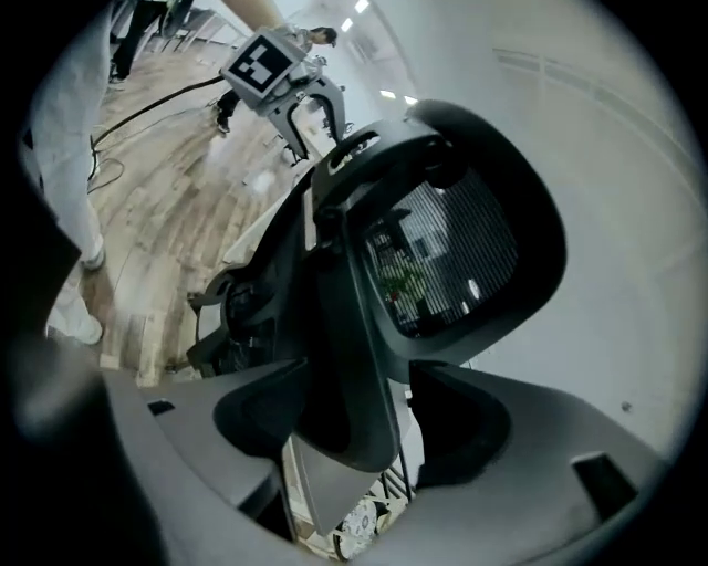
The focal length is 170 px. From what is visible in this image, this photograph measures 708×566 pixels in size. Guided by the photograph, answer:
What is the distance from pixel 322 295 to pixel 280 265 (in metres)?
0.258

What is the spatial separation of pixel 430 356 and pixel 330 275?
11.0 cm

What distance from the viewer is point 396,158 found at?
0.317ft

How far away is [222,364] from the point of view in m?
0.363

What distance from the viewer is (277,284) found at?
0.345 meters

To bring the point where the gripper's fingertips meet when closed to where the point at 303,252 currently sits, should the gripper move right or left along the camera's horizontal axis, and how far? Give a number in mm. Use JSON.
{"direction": "left", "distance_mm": 39}

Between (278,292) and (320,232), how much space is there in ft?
0.812

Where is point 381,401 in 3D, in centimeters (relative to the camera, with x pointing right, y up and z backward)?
(2.0, -9.4, -11.1)

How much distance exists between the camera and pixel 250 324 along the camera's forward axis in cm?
36.2

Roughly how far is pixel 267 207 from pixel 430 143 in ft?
6.016

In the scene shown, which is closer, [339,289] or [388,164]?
[388,164]

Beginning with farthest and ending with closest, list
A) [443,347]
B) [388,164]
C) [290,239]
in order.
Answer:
[290,239] > [443,347] > [388,164]

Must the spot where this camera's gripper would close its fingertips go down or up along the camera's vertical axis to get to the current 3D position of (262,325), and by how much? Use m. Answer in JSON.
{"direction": "down", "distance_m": 0.052}

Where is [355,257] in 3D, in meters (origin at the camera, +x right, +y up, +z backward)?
(0.000, 0.020, -0.139)

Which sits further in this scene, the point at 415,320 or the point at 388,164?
the point at 415,320

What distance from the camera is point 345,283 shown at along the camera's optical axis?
134mm

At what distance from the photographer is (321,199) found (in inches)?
4.61

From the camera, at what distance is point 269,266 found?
0.415 metres

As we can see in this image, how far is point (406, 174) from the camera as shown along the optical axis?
108 mm

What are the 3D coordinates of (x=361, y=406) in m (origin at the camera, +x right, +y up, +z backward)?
(0.005, -0.103, -0.118)

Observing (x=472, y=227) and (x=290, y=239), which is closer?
(x=472, y=227)

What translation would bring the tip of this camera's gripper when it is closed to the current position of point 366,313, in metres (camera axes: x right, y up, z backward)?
(0.016, 0.027, -0.023)

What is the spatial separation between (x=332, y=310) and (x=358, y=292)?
2.8cm

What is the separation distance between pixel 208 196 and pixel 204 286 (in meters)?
0.762

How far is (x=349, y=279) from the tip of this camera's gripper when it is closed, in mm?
60

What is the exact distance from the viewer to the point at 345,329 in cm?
13.1

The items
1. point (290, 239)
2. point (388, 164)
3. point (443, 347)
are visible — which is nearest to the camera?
point (388, 164)
